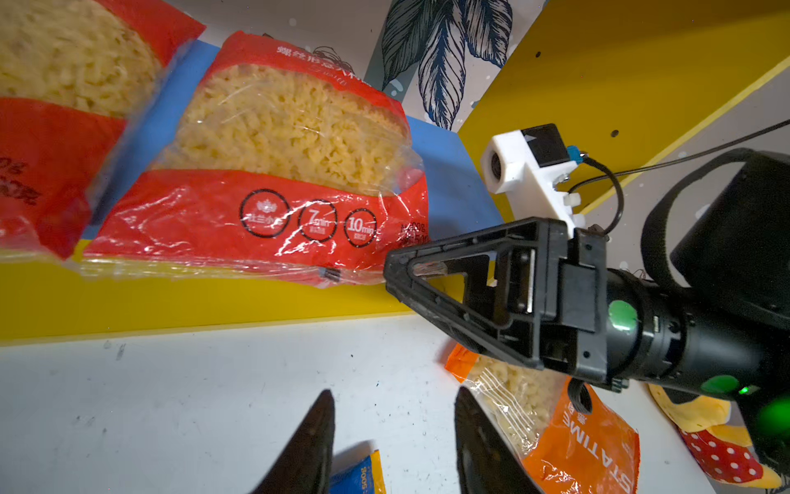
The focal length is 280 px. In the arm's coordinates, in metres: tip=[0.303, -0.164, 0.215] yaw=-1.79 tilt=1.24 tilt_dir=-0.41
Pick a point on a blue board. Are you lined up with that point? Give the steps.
Blue board: at (442, 160)
Going straight down, the gripper lands at: (279, 460)
Error right in the image ≈ 0.096 m
Error up in the image ≈ 0.268 m
Image right, in the arm's axes = (cos(yaw), sin(yaw)) = (cos(-1.79), sin(-1.79)) = (-0.217, -0.976)
Image up, in the arm's axes = (-sin(yaw), cos(yaw)) = (0.976, -0.217)
Move = error right × image right + error up × image up = 0.096 × (-0.217, -0.976) + 0.268 × (0.976, -0.217) = (0.241, -0.152) m
Target = tip + move = (0.303, -0.164) + (0.241, -0.152) = (0.544, -0.316) m
Length of the move = √(0.241² + (-0.152)²) = 0.285 m
Lined up (within 0.02 m)? 0.285 ≥ 0.02, so no
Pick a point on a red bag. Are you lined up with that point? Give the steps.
Red bag: at (89, 54)
Going straight down, the gripper lands at: (279, 460)
Error right in the image ≈ -0.166 m
Error up in the image ≈ 0.138 m
Image right, in the arm's axes = (cos(yaw), sin(yaw)) = (cos(-1.79), sin(-1.79)) = (-0.217, -0.976)
Image up, in the arm's axes = (-sin(yaw), cos(yaw)) = (0.976, -0.217)
Move = error right × image right + error up × image up = -0.166 × (-0.217, -0.976) + 0.138 × (0.976, -0.217) = (0.171, 0.132) m
Target = tip + move = (0.303, -0.164) + (0.171, 0.132) = (0.474, -0.032) m
Length of the move = √(0.171² + 0.132²) = 0.216 m
Lined up (within 0.02 m)? 0.216 ≥ 0.02, so no
